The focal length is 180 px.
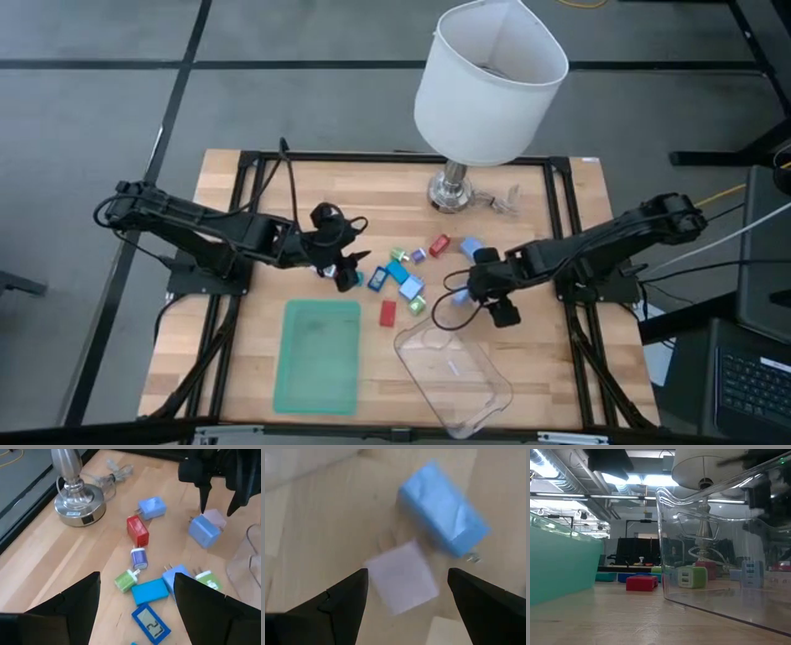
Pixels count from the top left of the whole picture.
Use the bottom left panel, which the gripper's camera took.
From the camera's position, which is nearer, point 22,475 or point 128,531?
point 128,531

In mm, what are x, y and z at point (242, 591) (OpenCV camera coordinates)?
(208, 83, 338)

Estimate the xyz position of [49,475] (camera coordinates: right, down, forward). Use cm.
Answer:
(-94.7, -83.2, 200.6)

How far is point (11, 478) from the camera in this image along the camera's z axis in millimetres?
1993

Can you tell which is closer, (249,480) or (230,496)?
(249,480)

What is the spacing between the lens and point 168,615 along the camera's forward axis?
0.316 metres

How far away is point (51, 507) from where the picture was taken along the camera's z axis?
0.473 m

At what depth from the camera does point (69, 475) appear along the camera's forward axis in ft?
1.184

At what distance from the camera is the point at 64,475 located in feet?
1.190

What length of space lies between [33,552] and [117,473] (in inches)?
12.35

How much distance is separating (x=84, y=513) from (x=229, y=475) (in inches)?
11.68

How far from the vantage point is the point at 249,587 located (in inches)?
13.50

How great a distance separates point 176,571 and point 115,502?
9.99 inches

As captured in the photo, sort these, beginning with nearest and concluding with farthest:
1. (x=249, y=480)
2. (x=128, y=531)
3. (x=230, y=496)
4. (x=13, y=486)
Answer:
(x=249, y=480) → (x=128, y=531) → (x=230, y=496) → (x=13, y=486)

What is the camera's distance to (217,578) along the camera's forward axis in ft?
1.159

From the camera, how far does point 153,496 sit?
486 mm

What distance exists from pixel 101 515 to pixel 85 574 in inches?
6.38
